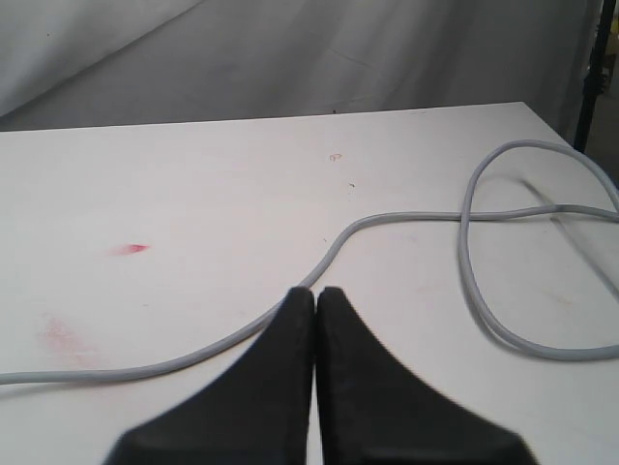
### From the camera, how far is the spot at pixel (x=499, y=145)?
58.1 centimetres

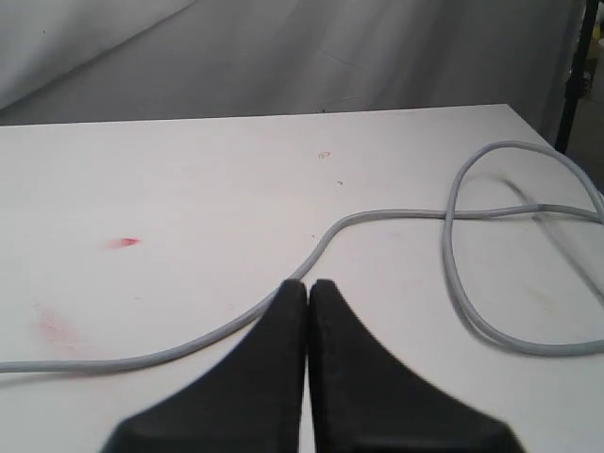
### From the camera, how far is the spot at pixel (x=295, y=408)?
6.3 centimetres

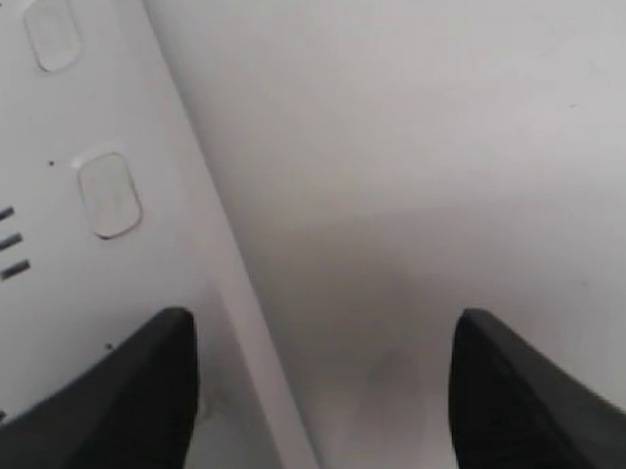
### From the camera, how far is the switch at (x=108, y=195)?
14.2 centimetres

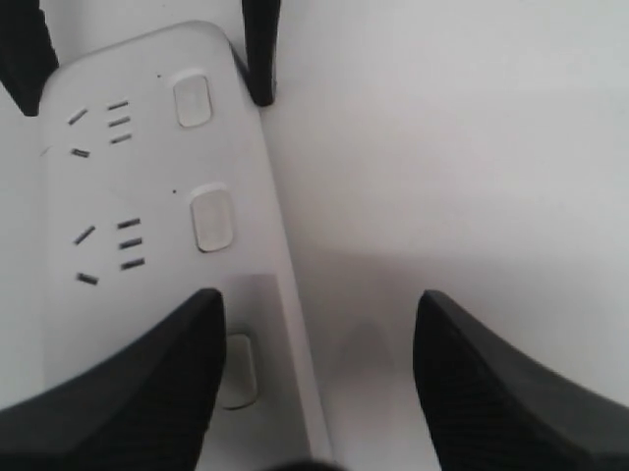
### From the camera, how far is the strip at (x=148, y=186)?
14.6 centimetres

